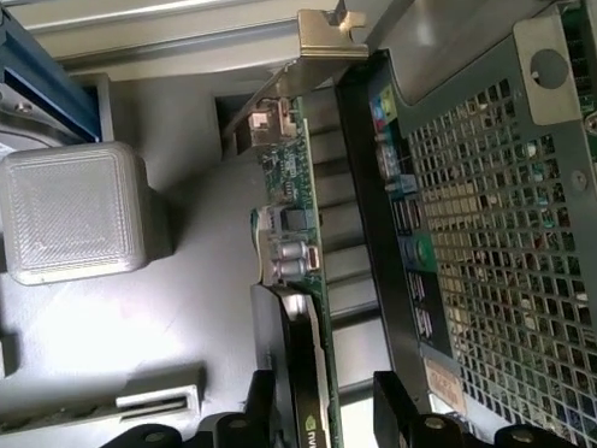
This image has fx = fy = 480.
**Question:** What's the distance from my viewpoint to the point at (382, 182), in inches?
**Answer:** 9.6 inches

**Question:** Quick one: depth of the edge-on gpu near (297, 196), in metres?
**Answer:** 0.179 metres

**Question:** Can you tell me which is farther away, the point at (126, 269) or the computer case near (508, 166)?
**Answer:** The computer case near (508, 166)

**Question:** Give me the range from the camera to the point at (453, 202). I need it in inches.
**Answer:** 7.2 inches

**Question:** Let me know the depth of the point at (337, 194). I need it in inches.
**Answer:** 10.1 inches

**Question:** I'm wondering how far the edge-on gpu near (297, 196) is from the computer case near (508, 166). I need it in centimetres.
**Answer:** 7.4 centimetres

